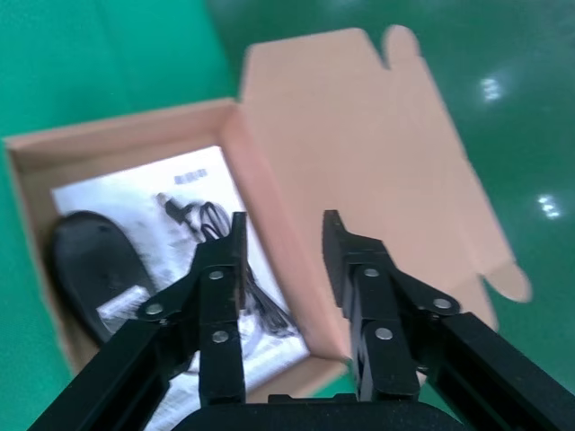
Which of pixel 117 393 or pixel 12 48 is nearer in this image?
pixel 117 393

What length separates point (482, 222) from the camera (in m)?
0.40

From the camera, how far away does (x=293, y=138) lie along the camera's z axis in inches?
12.46

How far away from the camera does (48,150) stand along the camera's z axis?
26.5cm

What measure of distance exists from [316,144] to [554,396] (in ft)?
0.87

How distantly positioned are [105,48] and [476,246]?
0.38 m

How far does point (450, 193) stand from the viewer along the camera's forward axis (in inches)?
15.14

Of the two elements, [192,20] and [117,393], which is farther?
[192,20]

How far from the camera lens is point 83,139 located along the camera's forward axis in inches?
10.63

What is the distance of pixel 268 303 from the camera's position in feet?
1.06

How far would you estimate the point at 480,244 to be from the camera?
0.39 metres

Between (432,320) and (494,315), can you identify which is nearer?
(432,320)

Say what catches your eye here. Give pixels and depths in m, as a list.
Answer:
- box (32, 148): 0.255 m
- mouse (95, 269): 0.266 m

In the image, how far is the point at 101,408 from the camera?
74 mm

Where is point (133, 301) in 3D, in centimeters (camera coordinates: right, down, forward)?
(-10.9, 6.1, 27.0)

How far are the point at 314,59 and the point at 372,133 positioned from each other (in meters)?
0.08

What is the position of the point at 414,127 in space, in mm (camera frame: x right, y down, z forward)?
(122, -84, 385)

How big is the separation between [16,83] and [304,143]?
0.24 metres
